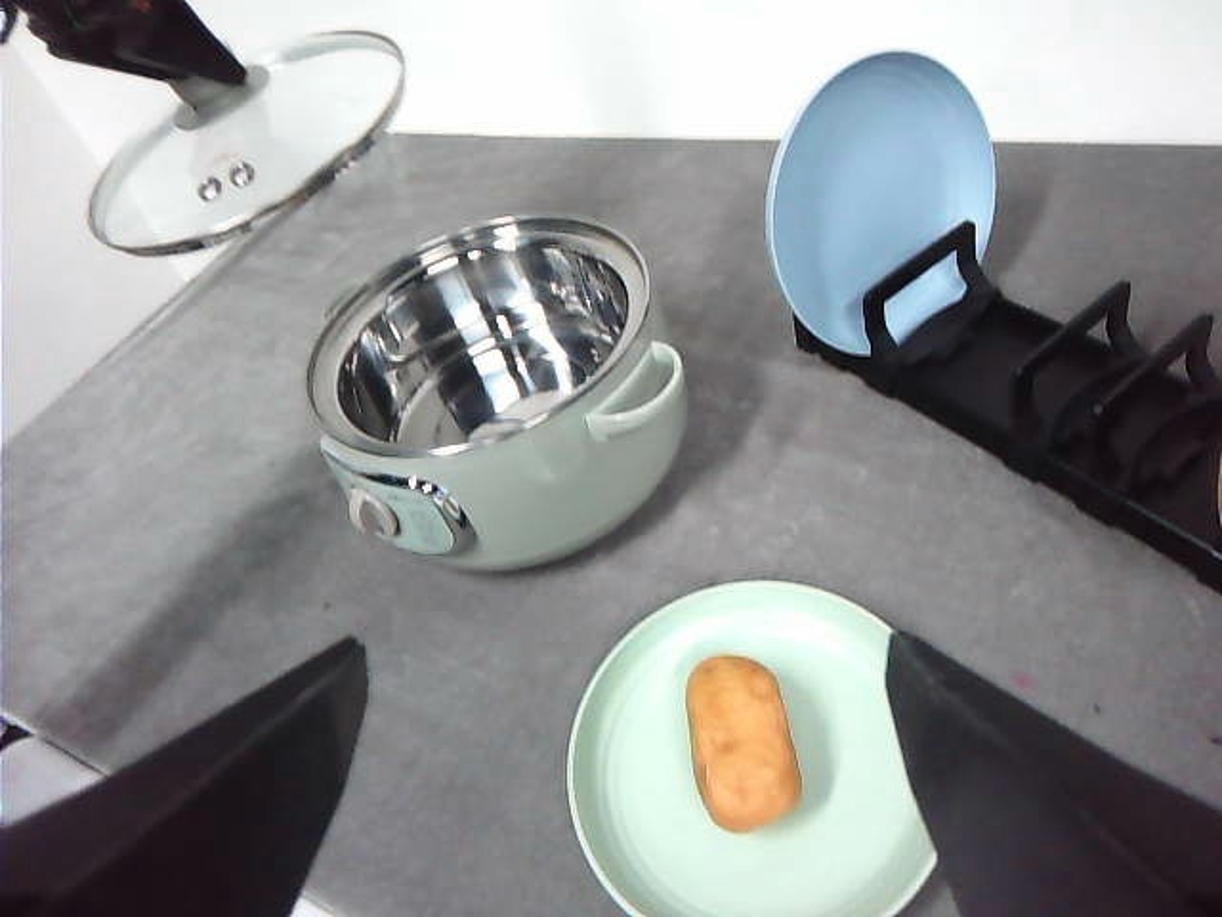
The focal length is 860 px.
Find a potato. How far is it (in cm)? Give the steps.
Location: (741, 742)
Endpoints: (721, 656), (759, 827)
Apparent size = √((759 − 721)² + (827 − 656)²) = 175 px
Real size ≈ 8.6 cm
Distance = focal length × real size / apparent size = 860 × 8.6 / 175 = 42.3 cm
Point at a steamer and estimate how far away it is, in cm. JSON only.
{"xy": [495, 381], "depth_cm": 66.3}
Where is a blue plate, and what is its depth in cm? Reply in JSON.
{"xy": [879, 182], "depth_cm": 61.6}
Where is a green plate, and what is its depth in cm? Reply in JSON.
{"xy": [642, 765], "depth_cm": 47.8}
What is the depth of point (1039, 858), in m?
0.088
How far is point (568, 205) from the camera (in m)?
0.917
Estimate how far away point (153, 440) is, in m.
0.805
